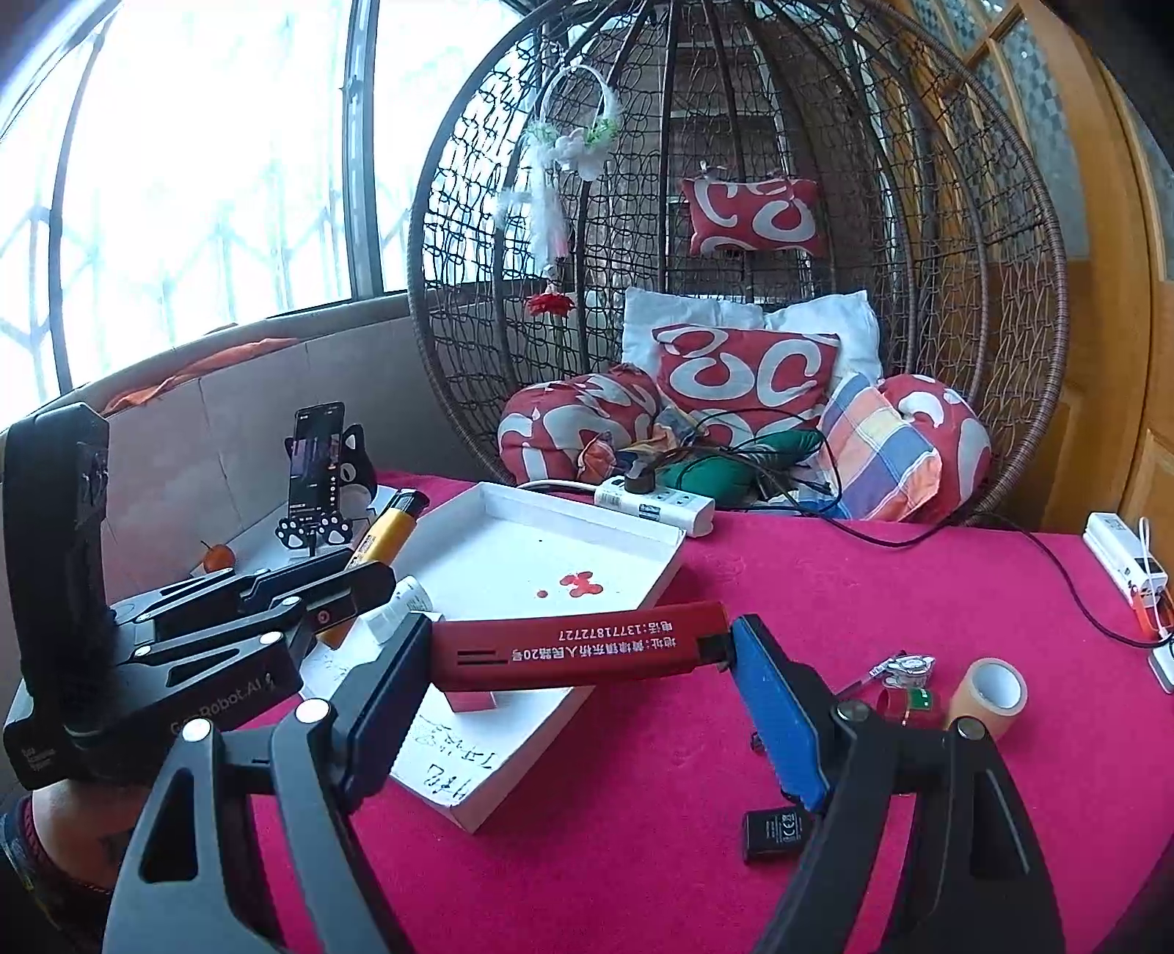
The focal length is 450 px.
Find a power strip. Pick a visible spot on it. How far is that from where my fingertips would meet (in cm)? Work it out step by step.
Where the fingertips would meet: at (586, 620), depth ≈ 12.9 cm
Power strip: at (690, 511), depth ≈ 44.3 cm
Forward = object depth − fingertip depth = 44.3 − 12.9 = 31.4 cm
Right of the fingertips ≈ 10.7 cm
Down from the fingertips ≈ -2.0 cm
Total distance = √(forward² + right² + down²) = √(31.4² + 10.7² + (-2.0)²) = 33.2 cm
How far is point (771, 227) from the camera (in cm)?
77.3
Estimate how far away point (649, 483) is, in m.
0.484
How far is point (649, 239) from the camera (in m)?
0.941
